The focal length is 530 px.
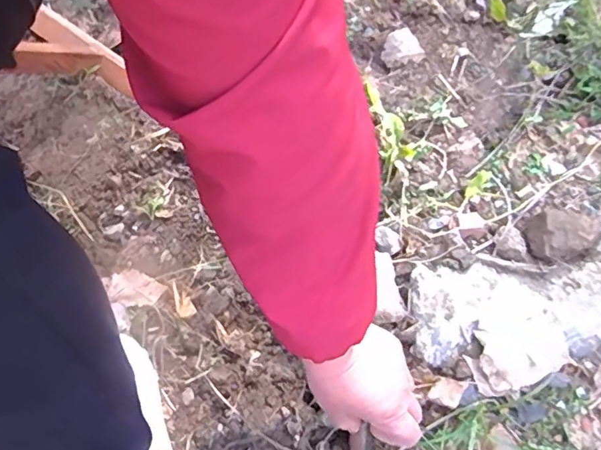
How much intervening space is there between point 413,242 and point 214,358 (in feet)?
0.851

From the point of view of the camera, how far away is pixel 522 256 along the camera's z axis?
604 mm

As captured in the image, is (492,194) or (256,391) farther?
(492,194)

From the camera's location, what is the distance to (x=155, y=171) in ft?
2.183

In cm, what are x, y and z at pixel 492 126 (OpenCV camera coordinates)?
(24.2, -12.4, 68.4)

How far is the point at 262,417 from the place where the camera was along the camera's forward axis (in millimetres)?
546

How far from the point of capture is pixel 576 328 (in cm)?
56.9

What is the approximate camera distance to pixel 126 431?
37.8 cm

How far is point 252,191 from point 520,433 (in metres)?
0.431

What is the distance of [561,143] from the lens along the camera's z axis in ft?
2.241

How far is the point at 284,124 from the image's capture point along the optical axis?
0.809 feet

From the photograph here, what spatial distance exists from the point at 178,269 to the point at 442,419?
333 millimetres

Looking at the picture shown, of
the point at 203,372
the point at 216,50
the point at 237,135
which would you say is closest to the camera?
the point at 216,50

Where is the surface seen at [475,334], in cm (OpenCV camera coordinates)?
(18.7, 11.8, 57.3)

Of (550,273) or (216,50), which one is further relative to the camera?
(550,273)

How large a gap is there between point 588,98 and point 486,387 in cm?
40.1

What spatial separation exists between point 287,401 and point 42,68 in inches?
19.28

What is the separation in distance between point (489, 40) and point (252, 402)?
1.865 feet

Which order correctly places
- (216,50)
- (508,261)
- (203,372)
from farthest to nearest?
(508,261) > (203,372) > (216,50)

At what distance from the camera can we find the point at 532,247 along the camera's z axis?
61.0 cm

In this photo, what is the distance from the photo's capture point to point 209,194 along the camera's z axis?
1.017 ft

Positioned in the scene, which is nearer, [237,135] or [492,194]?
[237,135]

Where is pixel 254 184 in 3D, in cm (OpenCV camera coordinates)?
(-2.3, -2.0, 26.8)
